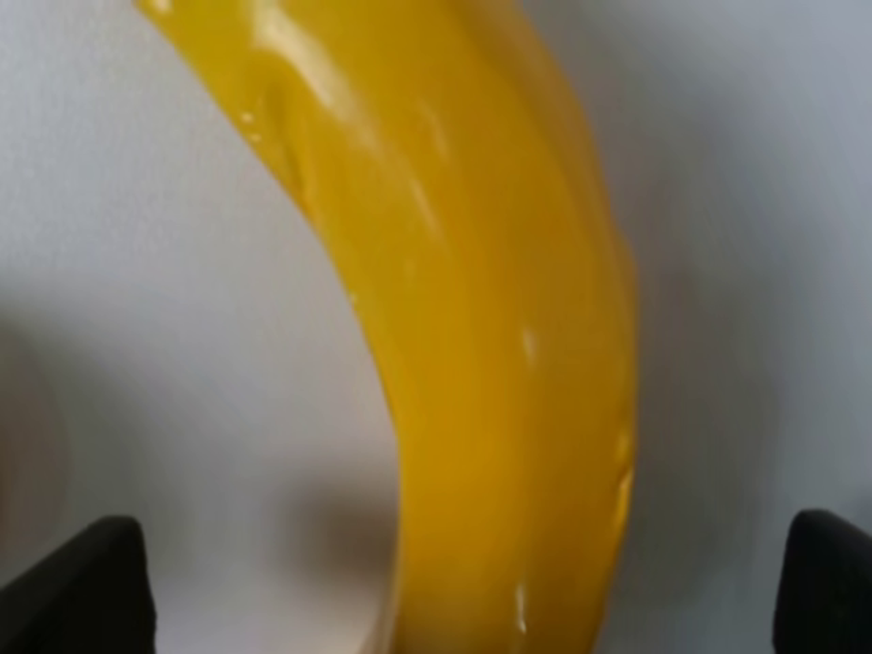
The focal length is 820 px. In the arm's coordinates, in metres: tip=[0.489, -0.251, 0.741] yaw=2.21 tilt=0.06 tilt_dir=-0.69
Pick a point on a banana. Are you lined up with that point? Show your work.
Banana: pixel (463, 327)
Where the gripper would land: (465, 543)
Offset right in the picture ≈ 0.000 m
Offset up in the picture ≈ 0.040 m
Picture right, in the arm's axes = (cos(yaw), sin(yaw)) = (cos(2.21), sin(2.21)) = (-0.597, 0.803)
Picture up, in the arm's axes = (-sin(yaw), cos(yaw)) = (-0.803, -0.597)
Move = offset right * picture right + offset up * picture up = 0.000 * (-0.597, 0.803) + 0.040 * (-0.803, -0.597) = (-0.032, -0.024) m
New position = tip + move = (0.489, -0.251) + (-0.032, -0.024) = (0.457, -0.275) m
Length of the move = sqrt((-0.032)^2 + (-0.024)^2) = 0.040 m
Lined up (within 0.02 m)? 0.040 >= 0.02, so no
